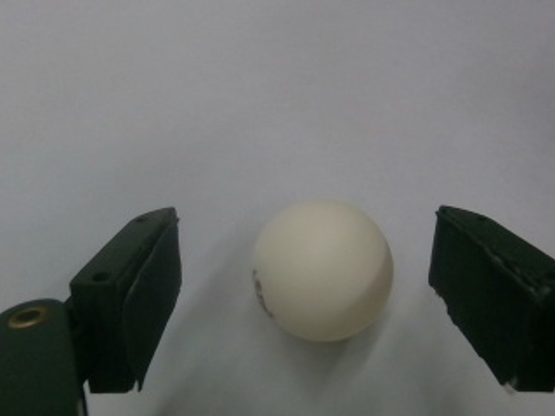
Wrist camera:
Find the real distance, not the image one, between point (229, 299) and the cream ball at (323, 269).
about 43 mm
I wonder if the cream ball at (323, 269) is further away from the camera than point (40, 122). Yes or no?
no
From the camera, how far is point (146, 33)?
about 213 mm
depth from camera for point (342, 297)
about 96 mm
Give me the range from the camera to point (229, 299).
about 125 mm
